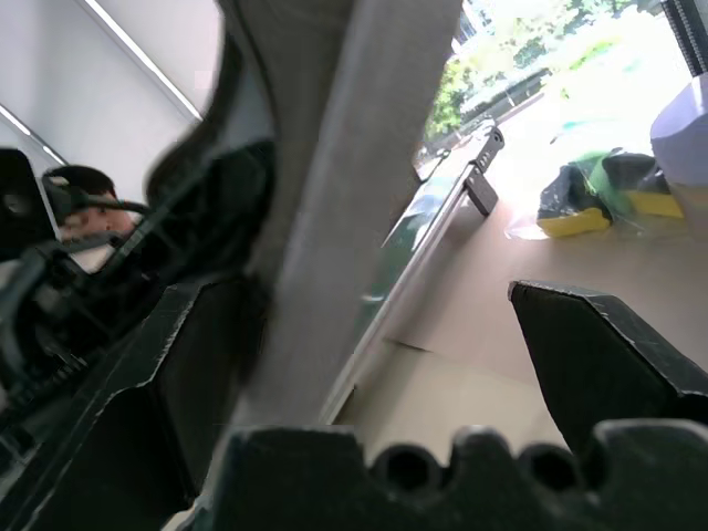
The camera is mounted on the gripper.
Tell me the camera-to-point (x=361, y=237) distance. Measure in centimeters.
10.7

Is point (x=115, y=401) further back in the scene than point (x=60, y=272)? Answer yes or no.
no

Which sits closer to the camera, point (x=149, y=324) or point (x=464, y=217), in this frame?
point (x=149, y=324)

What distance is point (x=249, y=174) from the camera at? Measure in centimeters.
11.3

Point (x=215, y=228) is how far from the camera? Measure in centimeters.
11.5

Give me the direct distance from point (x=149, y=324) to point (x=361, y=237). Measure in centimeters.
5.3

